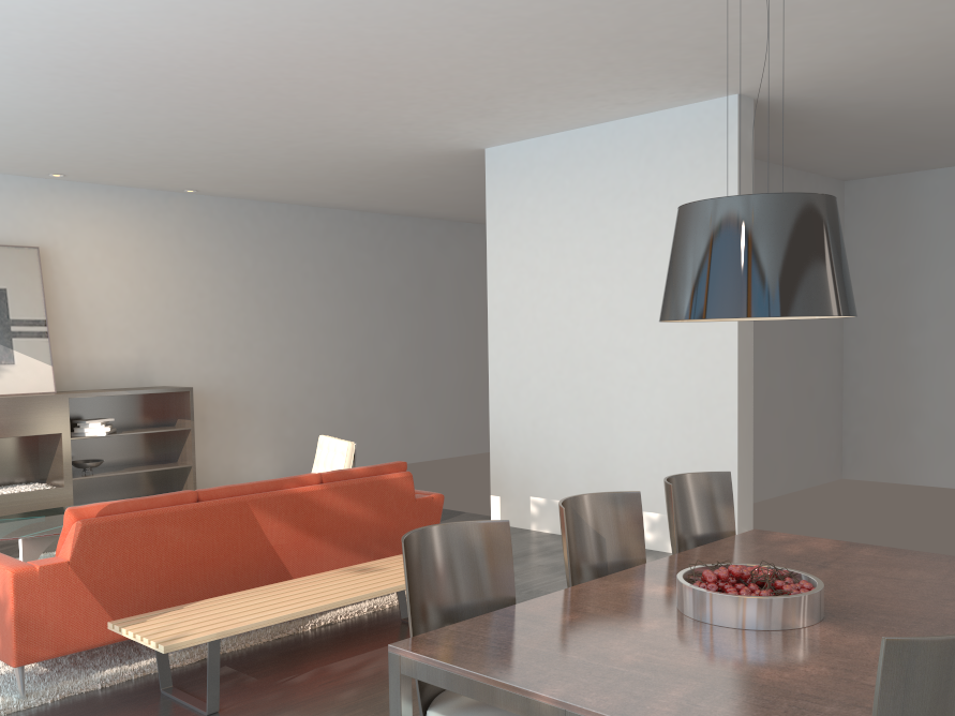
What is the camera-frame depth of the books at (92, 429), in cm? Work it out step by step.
Opposite edges: (73, 430), (112, 429)
Actual span across the line of sight ≈ 35.1 cm
Apparent span = √((112 - 73)² + (430 - 429)²) = 39 px
Focal length ≈ 950 px
Distance from the camera = focal length × actual span / apparent span = 950 × 35.1 / 39 = 855.0 cm
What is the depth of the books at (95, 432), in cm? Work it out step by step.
Opposite edges: (71, 432), (114, 431)
Actual span across the line of sight ≈ 39.1 cm
Apparent span = √((114 - 71)² + (432 - 431)²) = 43 px
Distance from the camera = focal length × actual span / apparent span = 950 × 39.1 / 43 = 863.8 cm
